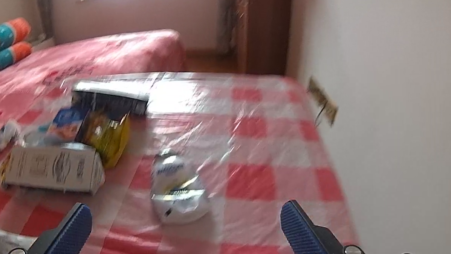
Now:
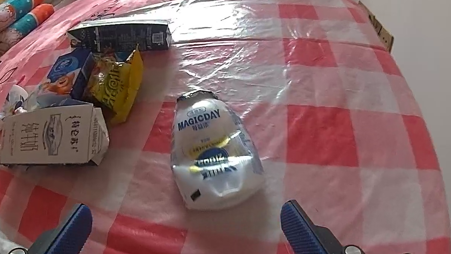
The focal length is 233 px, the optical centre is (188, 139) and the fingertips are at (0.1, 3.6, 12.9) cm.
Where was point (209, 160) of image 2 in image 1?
[177, 192]
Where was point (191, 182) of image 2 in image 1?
[165, 205]
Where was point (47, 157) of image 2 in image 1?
[55, 183]
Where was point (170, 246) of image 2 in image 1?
[150, 246]
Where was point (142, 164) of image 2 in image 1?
[129, 196]
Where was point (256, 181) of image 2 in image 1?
[206, 206]
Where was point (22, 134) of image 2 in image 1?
[32, 162]
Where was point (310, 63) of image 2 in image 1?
[248, 135]
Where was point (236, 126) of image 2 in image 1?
[194, 174]
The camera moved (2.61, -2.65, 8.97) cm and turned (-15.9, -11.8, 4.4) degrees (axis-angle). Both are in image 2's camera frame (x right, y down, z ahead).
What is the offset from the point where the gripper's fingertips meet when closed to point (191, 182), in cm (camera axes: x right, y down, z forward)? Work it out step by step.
Match in image 1: (165, 205)
Lens distortion: small
Without the rotation = (165, 205) rotated by (15.9, 11.8, -4.4) degrees = (216, 138)
Parallax in y = 138 - 182 = -44 px
Pixels from centre = 138 - 139 = -1 px
Depth = (focal length · move down - pixels from centre · move ahead) / parallax = (233 · (-2.65) - (-1) · 8.97) / (-44) = (-617.45 - (-8.97)) / (-44) = -608.48 / (-44) = 13.8 cm
Right of the camera = (x - centre x) · depth / focal length = (191 - 188) · 13.8 / 233 = 0.2 cm
Down from the camera = (y - centre y) · depth / focal length = (182 - 139) · 13.8 / 233 = 2.5 cm
From the fingertips = (right, down, depth) - fingertips = (0.2, 2.5, 13.8) - (0.1, 3.6, 12.9) = (0.1, -1.1, 0.9) cm
Is that point where the fingertips would close? maybe
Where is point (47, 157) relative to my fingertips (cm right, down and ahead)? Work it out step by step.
Match in image 1: (55, 183)
Lens distortion: significant, but it mostly cancels in the depth
Without the rotation = (55, 183) rotated by (15.9, 11.8, -4.4) degrees = (115, 124)
Parallax in x = 115 - 47 = 68 px
Pixels from centre = 115 - 188 = -73 px
Depth = (focal length · move right - pixels from centre · move ahead) / parallax = (233 · 2.61 - (-73) · 8.97) / 68 = (608.13 - (-654.81)) / 68 = 1262.94 / 68 = 18.6 cm
Right of the camera ≈ -13.0 cm
Down from the camera ≈ 1.6 cm
From the fingertips = (right, down, depth) - fingertips = (-13.0, 1.6, 18.6) - (0.1, 3.6, 12.9) = (-13.1, -2.0, 5.7) cm
Is that point where the fingertips would close? no
